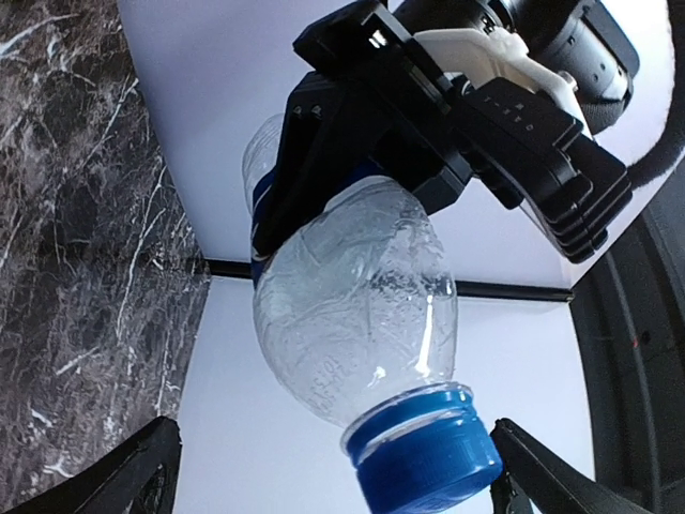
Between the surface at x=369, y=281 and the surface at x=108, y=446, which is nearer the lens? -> The surface at x=369, y=281
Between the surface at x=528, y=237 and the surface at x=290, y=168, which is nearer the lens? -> The surface at x=290, y=168
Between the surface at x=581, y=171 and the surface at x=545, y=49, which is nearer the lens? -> The surface at x=581, y=171
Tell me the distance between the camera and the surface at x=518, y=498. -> 7.5 cm
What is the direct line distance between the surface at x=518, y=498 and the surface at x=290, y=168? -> 14.5 cm
